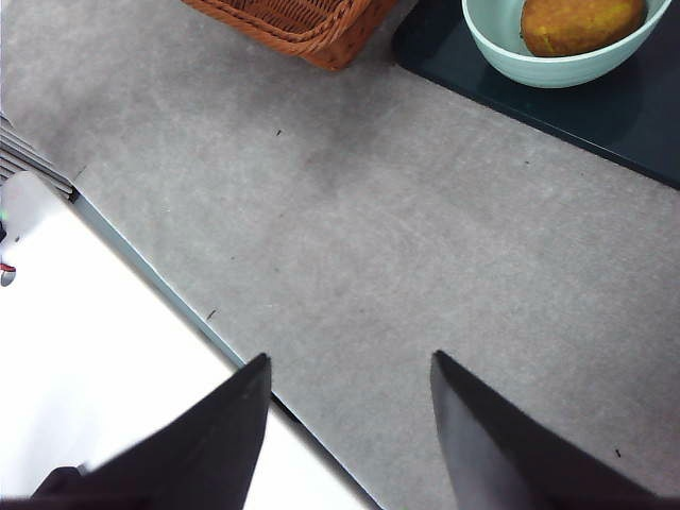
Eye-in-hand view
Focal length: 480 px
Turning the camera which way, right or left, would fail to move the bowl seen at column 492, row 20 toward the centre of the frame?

left

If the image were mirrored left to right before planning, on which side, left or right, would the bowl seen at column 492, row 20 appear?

left

